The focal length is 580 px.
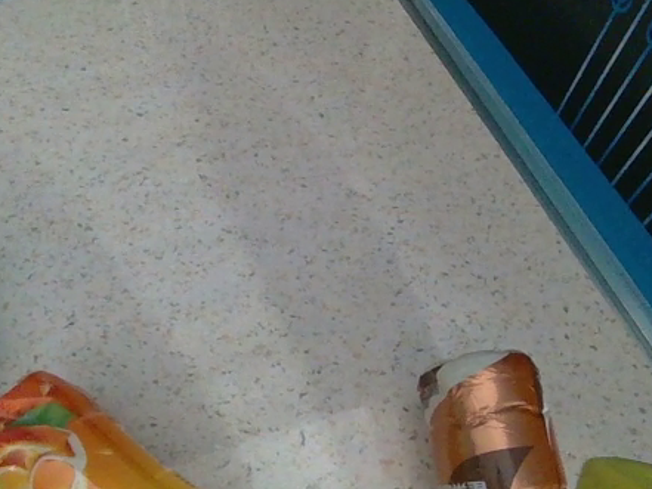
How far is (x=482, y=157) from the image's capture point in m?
0.423

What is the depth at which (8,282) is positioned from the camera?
34.2cm

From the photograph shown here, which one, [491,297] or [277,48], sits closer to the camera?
[491,297]

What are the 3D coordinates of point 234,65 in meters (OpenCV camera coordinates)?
(-0.074, -0.143, 0.464)

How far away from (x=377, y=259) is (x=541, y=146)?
0.183 m

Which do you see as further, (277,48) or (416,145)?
(277,48)

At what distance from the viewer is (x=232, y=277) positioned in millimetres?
354

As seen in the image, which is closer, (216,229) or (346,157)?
(216,229)

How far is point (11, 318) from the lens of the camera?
32.8 centimetres

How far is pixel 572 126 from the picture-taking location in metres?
0.451

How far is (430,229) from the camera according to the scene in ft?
1.260

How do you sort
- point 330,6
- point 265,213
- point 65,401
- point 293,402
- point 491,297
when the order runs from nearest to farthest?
1. point 65,401
2. point 293,402
3. point 491,297
4. point 265,213
5. point 330,6

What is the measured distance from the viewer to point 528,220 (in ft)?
1.288

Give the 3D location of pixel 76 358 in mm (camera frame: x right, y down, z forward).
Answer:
(-143, 65, 317)

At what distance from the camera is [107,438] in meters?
0.244

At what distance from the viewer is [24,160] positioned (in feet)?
1.305

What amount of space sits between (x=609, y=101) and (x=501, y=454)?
27.7 cm

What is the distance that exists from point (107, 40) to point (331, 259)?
0.280 meters

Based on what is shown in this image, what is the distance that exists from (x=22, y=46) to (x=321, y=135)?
265mm

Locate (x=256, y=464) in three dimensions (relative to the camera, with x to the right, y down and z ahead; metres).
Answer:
(-0.036, 0.114, 0.292)

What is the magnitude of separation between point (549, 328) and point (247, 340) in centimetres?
17.7

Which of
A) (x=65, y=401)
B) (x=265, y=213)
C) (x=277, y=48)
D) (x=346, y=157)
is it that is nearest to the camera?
(x=65, y=401)

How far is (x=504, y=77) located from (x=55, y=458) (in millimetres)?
440
